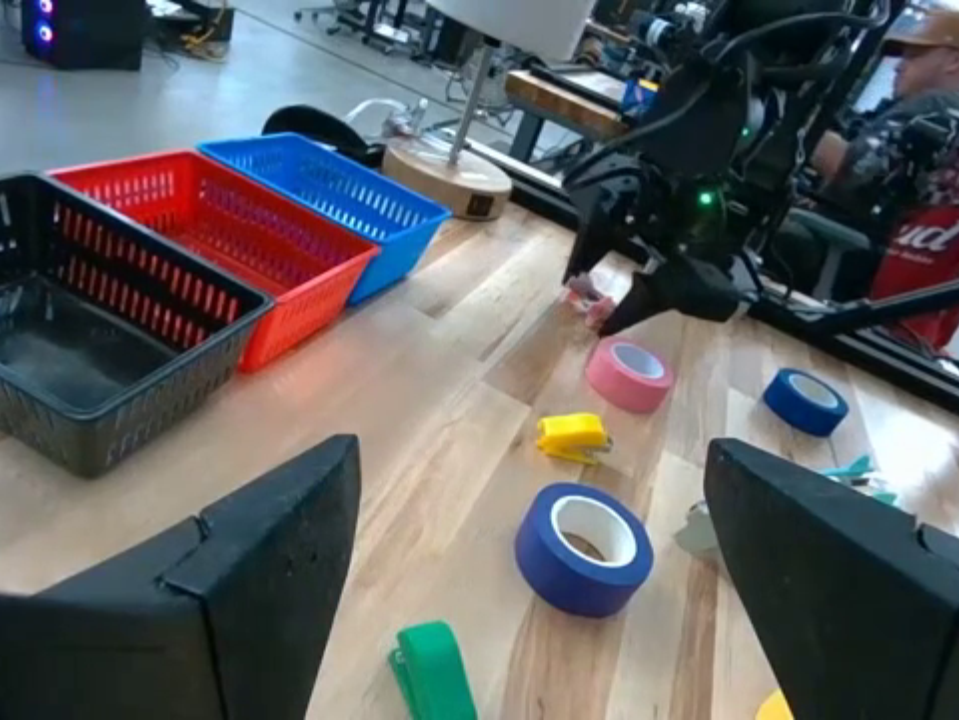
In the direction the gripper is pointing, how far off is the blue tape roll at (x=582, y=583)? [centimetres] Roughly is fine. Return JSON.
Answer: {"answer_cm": 14}
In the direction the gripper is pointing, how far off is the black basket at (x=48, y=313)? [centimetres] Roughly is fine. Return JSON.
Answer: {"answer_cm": 23}
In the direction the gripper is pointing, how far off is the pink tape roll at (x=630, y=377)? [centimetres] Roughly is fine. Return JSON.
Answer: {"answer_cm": 33}
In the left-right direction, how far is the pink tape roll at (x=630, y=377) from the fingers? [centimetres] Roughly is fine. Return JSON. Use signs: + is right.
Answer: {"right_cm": 10}
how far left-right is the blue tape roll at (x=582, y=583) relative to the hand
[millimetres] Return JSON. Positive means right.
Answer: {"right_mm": 35}
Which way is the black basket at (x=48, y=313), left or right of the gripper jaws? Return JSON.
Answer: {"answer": "left"}
